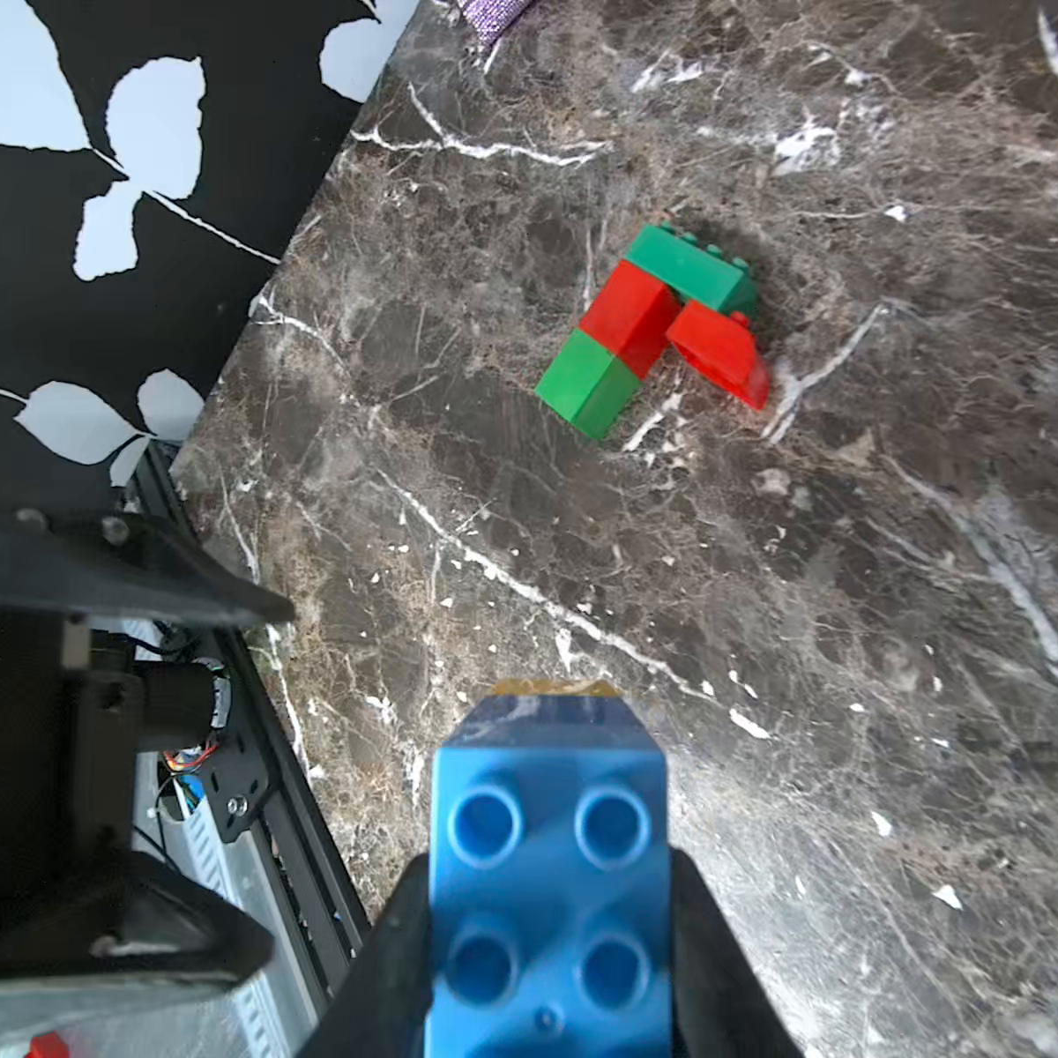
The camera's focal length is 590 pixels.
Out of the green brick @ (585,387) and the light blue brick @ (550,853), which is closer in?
the light blue brick
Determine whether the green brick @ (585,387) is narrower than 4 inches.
yes
